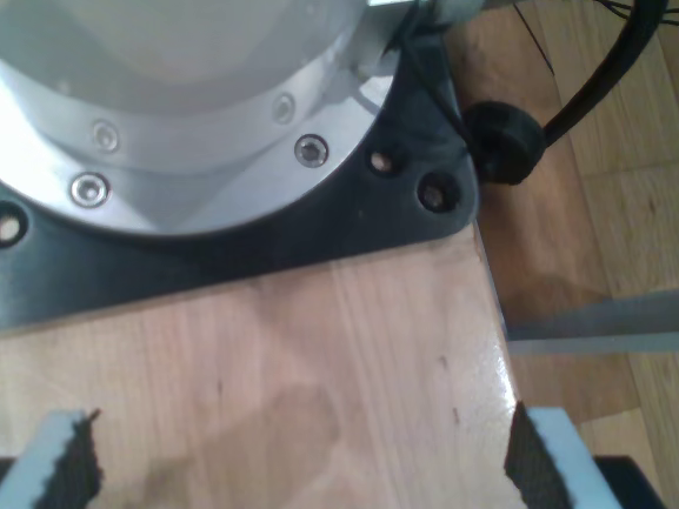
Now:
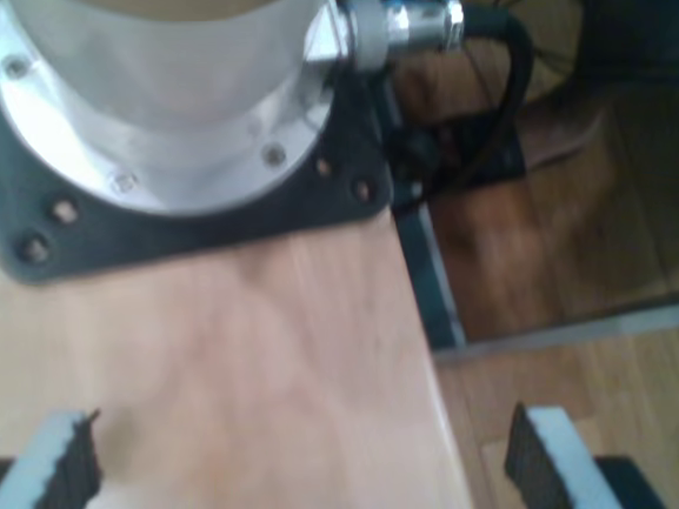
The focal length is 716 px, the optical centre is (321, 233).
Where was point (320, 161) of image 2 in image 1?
[376, 156]
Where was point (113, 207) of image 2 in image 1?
[75, 225]
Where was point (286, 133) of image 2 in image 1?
[331, 117]
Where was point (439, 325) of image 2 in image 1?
hidden
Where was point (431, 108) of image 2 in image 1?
[468, 69]
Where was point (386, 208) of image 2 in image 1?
[470, 221]
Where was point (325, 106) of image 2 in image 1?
[387, 76]
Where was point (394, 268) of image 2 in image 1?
[480, 308]
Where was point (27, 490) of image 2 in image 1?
on the gripper
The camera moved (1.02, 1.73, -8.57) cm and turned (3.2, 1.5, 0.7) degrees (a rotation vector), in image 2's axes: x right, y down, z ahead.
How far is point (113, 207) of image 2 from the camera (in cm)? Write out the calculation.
In image 1: (75, 225)
Lens distortion: small
Without the rotation = (75, 225) rotated by (-3.2, -1.5, -0.7) degrees = (54, 268)
Disparity in y = 268 − 207 = 61 px
Pixels from centre = 268 − 233 = 35 px
Depth = (focal length × move down − pixels from centre × move ahead) ÷ disparity = (716 × 1.73 − 35 × (-8.57)) ÷ 61 = (1238.68 − (-299.95)) ÷ 61 = 1538.63 ÷ 61 = 25.2 cm
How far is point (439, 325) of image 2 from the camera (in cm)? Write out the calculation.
In image 1: hidden, so can't triangulate
Estimated depth ≈ 107.4 cm
